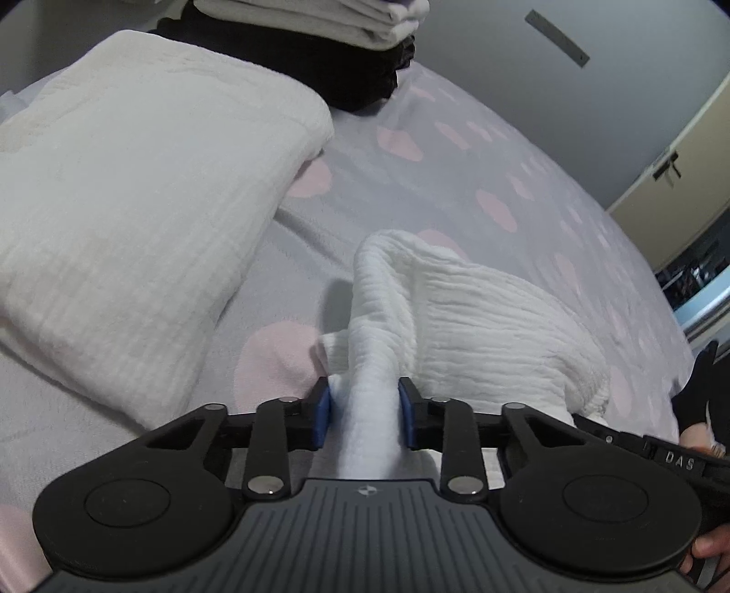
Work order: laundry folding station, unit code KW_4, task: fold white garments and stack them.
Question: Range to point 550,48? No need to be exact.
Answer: 123 centimeters

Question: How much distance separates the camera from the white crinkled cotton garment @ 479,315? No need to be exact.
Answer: 16 centimeters

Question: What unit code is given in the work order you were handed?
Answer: The unit code is KW_4.

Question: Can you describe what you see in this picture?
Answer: Your black gripper with blue pads is at a bunched-up piece of white fabric on a cloth-covered surface, with a folded white piece to the left, a stack of folded fabrics behind and another gripper at the right edge.

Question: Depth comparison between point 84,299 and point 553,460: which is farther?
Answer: Point 84,299

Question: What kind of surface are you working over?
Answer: It is a flat surface covered with a light grey cloth.

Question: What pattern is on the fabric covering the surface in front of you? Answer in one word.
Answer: Dots

